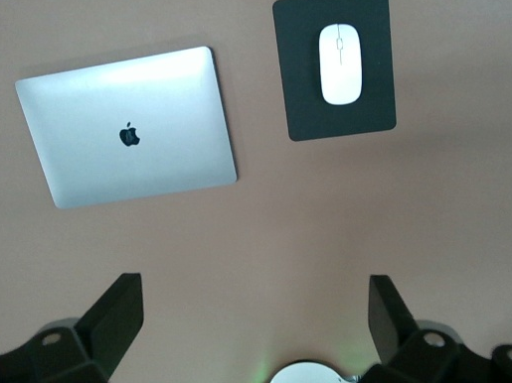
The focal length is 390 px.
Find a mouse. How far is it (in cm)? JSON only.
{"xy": [339, 41], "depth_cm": 53.5}
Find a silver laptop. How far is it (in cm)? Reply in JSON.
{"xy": [127, 129], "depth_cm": 58.9}
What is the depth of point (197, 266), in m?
0.654
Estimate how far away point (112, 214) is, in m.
0.633
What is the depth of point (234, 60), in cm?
56.8
